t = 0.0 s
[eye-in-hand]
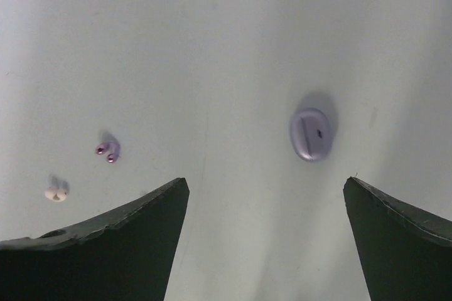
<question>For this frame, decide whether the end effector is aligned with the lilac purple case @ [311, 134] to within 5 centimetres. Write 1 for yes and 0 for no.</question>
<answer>0</answer>
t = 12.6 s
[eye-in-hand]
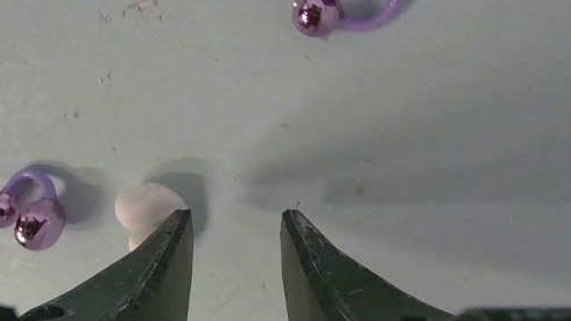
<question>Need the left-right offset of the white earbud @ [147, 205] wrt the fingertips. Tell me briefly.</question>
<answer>I'd say 3.0 centimetres to the left.</answer>
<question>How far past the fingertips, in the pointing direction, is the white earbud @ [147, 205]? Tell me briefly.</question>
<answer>Looks like 1.4 centimetres.</answer>
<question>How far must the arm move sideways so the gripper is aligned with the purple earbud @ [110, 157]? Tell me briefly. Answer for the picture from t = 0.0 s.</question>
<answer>That's 21.0 centimetres to the left.</answer>
